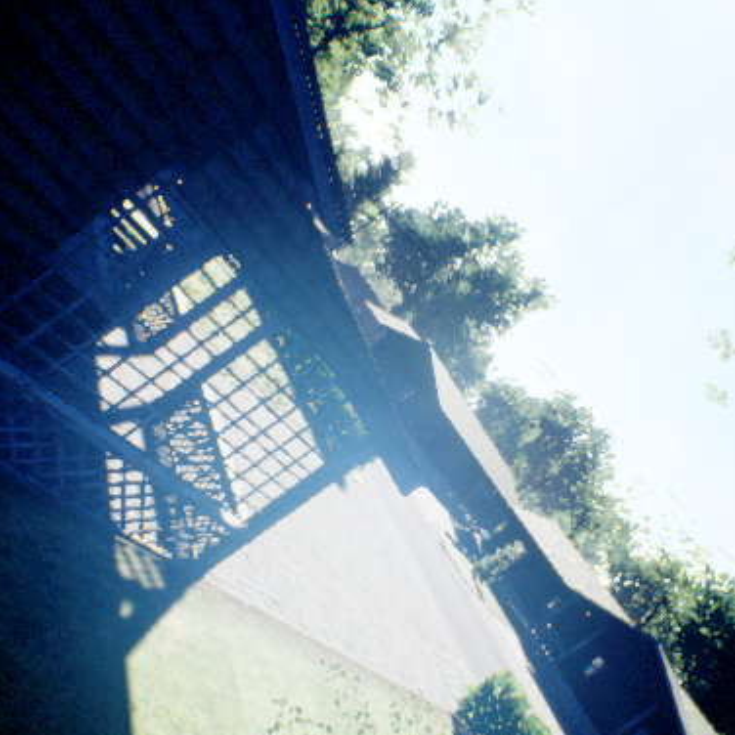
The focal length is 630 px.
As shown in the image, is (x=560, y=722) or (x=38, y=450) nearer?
(x=38, y=450)

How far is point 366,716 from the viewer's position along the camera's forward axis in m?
10.6

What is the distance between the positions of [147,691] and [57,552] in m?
1.78

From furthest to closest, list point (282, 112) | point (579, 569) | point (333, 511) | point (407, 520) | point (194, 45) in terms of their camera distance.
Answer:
point (579, 569) > point (407, 520) > point (333, 511) > point (282, 112) > point (194, 45)

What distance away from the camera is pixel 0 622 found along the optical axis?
570 cm

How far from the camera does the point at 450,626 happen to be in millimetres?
21665

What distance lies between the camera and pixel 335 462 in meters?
8.82

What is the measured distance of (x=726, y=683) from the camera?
45998mm

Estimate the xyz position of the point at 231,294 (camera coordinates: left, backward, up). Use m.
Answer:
(2.69, -13.49, 1.40)

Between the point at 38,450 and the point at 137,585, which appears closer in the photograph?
the point at 38,450

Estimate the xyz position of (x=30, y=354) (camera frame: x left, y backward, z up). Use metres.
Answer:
(3.47, -7.04, 0.07)

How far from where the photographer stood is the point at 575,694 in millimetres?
34810

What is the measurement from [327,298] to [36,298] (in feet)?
9.43

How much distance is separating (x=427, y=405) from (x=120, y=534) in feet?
138

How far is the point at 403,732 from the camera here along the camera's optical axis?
11.6 m

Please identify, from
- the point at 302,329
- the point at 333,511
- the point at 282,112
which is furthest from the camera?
the point at 333,511

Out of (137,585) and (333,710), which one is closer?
(137,585)

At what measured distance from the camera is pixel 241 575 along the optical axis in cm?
1028

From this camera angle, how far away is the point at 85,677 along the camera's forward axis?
6021 millimetres

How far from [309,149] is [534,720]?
14.1 meters

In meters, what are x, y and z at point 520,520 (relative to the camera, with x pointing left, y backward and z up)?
(-11.78, -45.48, -11.79)

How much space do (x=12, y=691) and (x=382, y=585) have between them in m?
13.1

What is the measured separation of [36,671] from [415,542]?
22360mm
